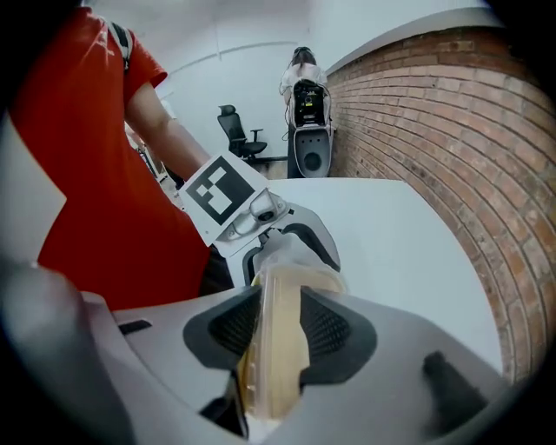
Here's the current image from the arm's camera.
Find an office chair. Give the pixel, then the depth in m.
column 240, row 130, 2.107 m
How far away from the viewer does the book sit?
No book visible.
